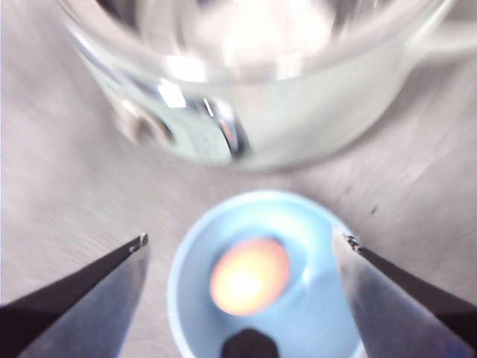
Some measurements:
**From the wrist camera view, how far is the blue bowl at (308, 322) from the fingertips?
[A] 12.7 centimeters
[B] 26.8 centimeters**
[A]

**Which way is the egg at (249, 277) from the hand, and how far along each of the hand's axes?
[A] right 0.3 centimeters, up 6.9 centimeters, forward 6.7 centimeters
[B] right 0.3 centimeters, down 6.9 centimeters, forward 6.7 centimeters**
[B]

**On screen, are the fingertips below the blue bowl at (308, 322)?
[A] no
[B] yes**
[A]

